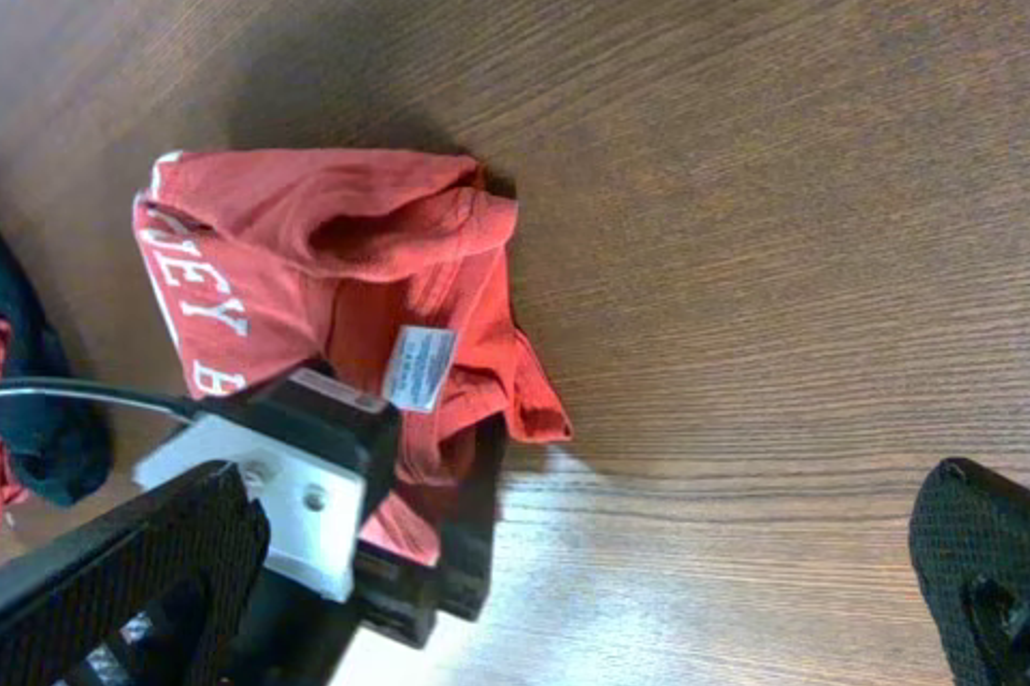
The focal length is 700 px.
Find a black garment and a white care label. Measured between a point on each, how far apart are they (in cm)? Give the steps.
Black garment: pixel (52, 429), depth ≈ 57.9 cm
White care label: pixel (420, 358), depth ≈ 28.1 cm
Gap in the image plane ≈ 38.8 cm
Depth gap = 57.9 - 28.1 = 29.8 cm
Distance = sqrt(gap in the image plane^2 + depth gap^2) = sqrt(38.8^2 + 29.8^2) = 48.9 cm
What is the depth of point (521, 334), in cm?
30.9
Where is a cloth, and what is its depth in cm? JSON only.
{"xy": [317, 248], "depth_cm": 27.2}
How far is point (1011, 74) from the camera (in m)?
0.186
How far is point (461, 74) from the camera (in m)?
0.284
